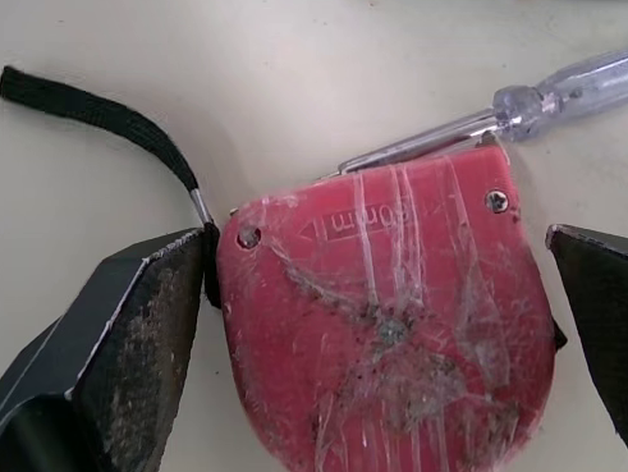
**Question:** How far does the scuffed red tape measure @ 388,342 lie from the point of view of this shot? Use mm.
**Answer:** 83 mm

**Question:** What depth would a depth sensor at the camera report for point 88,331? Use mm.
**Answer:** 62 mm

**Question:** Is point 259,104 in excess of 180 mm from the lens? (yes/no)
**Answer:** No

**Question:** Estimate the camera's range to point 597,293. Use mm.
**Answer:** 82 mm

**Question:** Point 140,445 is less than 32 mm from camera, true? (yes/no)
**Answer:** No

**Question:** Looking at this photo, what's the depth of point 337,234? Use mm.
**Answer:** 89 mm

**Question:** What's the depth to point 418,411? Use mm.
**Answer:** 82 mm

